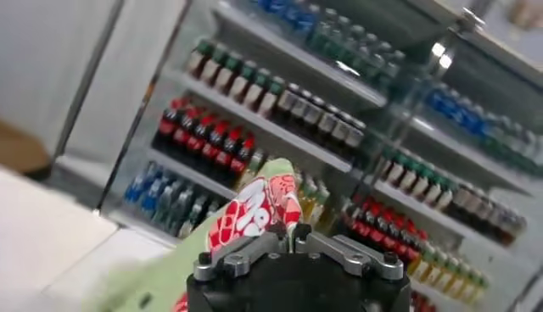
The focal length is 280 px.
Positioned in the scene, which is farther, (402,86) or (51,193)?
(402,86)

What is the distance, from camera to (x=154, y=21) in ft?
5.682

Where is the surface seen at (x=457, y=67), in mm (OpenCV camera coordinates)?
(909, -454, 1354)

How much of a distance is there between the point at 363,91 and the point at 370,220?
605 mm

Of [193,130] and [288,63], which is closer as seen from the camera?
[193,130]

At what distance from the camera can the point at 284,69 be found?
4.858 ft

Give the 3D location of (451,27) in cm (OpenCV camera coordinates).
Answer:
(71.2, -52.5, 109.5)

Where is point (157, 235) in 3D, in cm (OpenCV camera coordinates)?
(-50.7, 33.1, 123.7)

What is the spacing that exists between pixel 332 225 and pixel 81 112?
171.9cm

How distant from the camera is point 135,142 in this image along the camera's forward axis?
3.903 feet

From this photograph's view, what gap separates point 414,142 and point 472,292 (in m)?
0.815

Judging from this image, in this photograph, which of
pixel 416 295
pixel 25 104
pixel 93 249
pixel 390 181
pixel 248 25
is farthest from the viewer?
pixel 25 104

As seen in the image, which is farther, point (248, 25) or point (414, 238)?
point (414, 238)

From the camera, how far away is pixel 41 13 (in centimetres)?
167.7

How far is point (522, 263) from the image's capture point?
4.471ft

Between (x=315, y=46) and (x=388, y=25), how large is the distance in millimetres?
344

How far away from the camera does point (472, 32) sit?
111.0 centimetres

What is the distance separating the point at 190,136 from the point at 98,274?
2.814 feet

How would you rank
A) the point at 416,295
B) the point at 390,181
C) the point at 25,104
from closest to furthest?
the point at 390,181 → the point at 416,295 → the point at 25,104

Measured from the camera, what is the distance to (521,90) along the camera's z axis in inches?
51.94

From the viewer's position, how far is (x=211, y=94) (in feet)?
3.987

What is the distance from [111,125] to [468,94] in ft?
6.913

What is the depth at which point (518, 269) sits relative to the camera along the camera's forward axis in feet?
4.474
